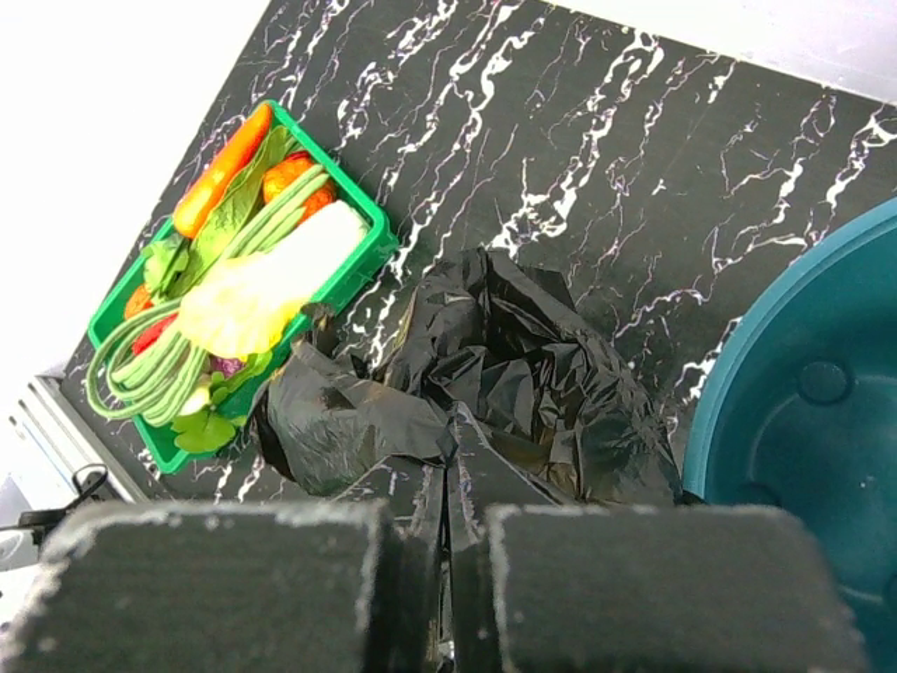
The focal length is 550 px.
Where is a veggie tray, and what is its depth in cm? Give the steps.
Location: (272, 234)
Edge pixels: (118, 419), (337, 166)
Size in pixels = sqrt((337 - 118)^2 + (419 - 166)^2) = 335 px
True size: about 36.0 cm
Distance = focal length * true size / size in pixels = 550 * 36.0 / 335 = 59.1 cm
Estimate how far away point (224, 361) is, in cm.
56.1
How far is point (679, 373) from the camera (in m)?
0.462
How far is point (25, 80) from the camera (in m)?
0.612
